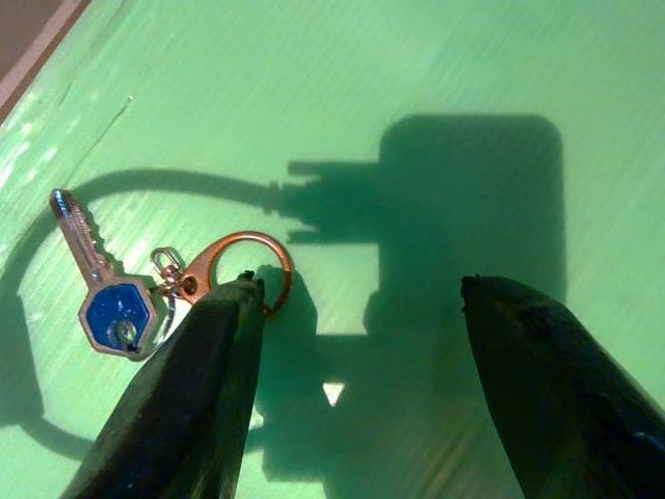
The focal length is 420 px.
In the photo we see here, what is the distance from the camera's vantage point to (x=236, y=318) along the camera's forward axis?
75mm

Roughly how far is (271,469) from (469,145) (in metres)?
0.102

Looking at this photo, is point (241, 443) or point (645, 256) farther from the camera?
point (645, 256)

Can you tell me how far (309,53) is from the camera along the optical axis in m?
0.116

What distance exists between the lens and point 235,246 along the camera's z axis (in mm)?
113

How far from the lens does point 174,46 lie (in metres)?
0.116

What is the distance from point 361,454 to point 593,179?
97mm

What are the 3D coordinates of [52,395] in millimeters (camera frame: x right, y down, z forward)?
(-77, 40, 113)

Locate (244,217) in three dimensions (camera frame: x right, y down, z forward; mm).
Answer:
(-24, -8, 113)

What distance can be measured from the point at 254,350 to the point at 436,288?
0.170 ft

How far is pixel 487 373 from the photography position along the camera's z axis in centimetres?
8.3

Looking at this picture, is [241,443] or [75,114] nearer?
[241,443]

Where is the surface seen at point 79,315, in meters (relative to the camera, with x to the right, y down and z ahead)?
(-0.065, 0.017, 0.106)

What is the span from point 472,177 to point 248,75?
68 mm

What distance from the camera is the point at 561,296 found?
11.3cm

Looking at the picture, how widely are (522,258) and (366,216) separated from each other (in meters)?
0.044

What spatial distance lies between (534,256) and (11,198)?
144mm

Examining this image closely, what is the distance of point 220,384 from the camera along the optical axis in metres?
0.063

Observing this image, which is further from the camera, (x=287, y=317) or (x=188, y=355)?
(x=287, y=317)

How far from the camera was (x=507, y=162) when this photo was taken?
0.114 meters

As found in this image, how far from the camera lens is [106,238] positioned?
0.113 meters
